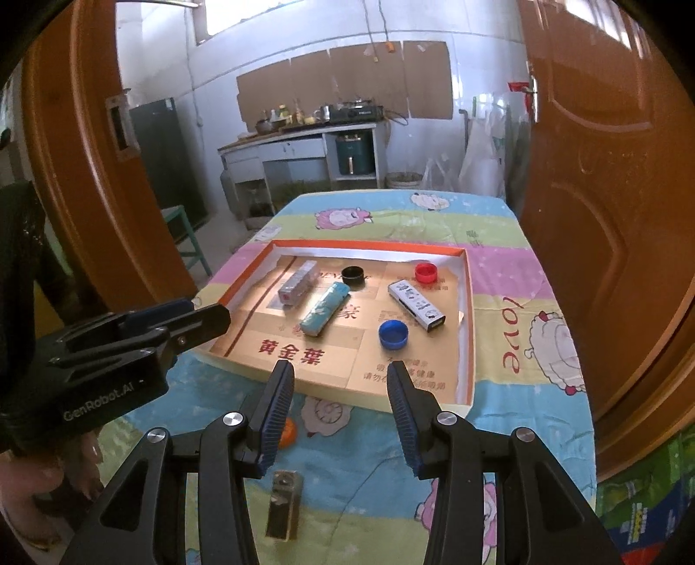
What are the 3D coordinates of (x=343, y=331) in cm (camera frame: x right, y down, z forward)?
(0.1, 3.7, 29.4)

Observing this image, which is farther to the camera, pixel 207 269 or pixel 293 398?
pixel 207 269

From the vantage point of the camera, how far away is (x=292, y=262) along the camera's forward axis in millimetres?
423

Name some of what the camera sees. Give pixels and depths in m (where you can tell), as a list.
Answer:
- blue cap (393, 334): 0.273 m
- orange-rimmed cardboard tray (468, 313): 0.262 m
- clear patterned lighter (299, 283)
- black cap (353, 275): 0.362 m
- teal lighter (325, 307): 0.307 m
- red cap (426, 273): 0.345 m

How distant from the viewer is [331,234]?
0.483 m

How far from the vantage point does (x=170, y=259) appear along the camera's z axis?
34.8 centimetres

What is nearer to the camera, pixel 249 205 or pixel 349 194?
pixel 349 194

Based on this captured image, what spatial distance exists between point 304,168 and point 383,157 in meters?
0.653

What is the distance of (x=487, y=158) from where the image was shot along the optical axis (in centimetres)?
110.2

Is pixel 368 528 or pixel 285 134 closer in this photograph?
pixel 368 528

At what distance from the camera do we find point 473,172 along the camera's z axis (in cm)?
121.9

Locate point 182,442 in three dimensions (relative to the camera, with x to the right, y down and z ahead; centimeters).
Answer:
(-5.1, 4.6, 6.6)

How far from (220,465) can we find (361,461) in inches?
6.50

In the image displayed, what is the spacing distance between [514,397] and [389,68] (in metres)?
2.174

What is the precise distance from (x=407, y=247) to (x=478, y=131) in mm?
1333

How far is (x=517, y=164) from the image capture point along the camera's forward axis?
3.844 feet

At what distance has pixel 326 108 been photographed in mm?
1700

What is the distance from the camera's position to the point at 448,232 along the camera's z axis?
1.432ft
